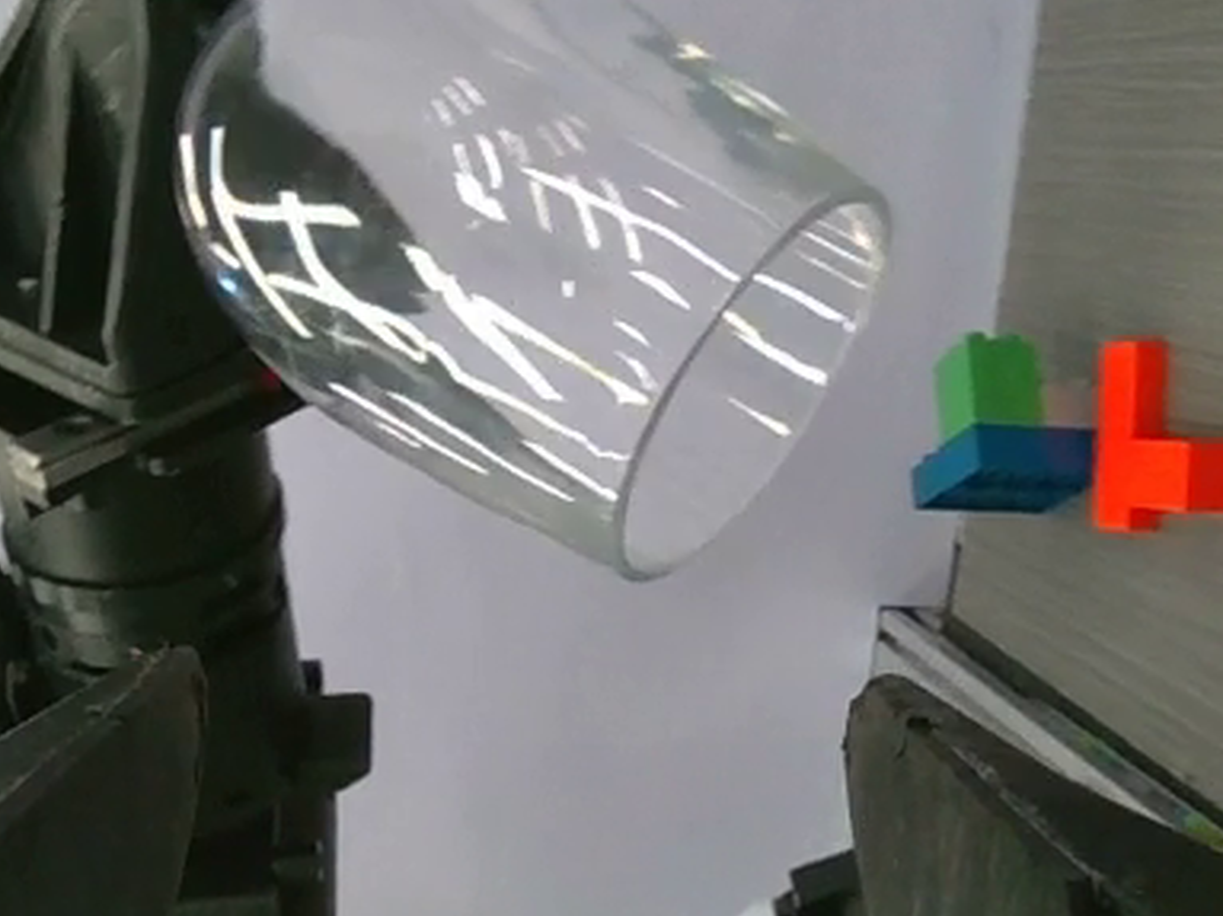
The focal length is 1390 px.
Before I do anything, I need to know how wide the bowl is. roughly 0.066 m
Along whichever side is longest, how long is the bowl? roughly 0.098 m
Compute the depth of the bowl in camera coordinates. roughly 0.164 m
